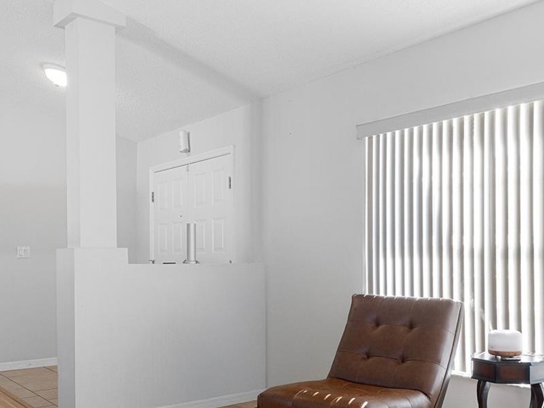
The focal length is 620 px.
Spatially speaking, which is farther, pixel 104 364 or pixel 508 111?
pixel 104 364

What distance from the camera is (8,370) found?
6.56 metres

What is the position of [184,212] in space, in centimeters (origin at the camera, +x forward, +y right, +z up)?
(655, -86, -10)

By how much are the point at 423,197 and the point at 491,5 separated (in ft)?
3.85

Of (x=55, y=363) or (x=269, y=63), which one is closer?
(x=269, y=63)

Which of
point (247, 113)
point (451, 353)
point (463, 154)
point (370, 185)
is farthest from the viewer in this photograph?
point (247, 113)

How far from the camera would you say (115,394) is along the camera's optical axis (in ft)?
14.0

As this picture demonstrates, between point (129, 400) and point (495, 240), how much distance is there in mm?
2661

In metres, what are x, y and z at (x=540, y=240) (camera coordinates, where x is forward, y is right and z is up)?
(3.10, 1.41, -0.18)

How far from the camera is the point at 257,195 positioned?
5350 mm

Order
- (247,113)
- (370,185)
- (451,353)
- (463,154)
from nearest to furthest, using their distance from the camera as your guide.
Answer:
1. (451,353)
2. (463,154)
3. (370,185)
4. (247,113)

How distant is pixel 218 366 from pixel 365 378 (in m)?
1.79

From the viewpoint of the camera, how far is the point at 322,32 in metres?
4.11

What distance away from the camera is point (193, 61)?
16.6 ft

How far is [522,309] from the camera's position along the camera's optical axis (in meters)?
3.16

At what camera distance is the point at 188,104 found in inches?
230

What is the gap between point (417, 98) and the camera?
3.90m

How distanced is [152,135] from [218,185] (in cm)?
154

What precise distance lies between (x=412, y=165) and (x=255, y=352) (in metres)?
2.05

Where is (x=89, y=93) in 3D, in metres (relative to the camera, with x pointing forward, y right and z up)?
(4.41, -1.16, 0.70)

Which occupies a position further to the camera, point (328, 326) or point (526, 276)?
point (328, 326)

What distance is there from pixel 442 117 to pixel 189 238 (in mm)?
2782

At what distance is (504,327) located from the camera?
129 inches
